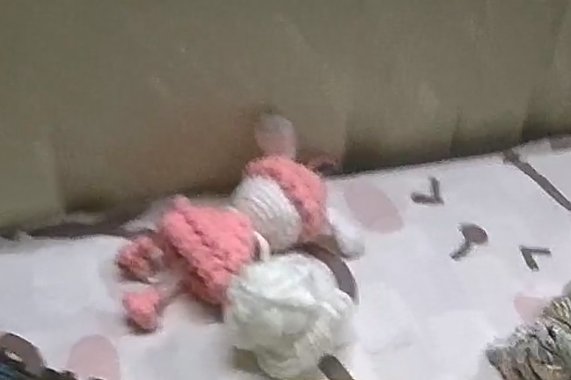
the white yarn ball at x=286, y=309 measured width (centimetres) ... 6
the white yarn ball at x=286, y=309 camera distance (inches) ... 12
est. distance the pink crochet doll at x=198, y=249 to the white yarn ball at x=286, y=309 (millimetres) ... 62
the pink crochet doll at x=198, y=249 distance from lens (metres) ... 0.34
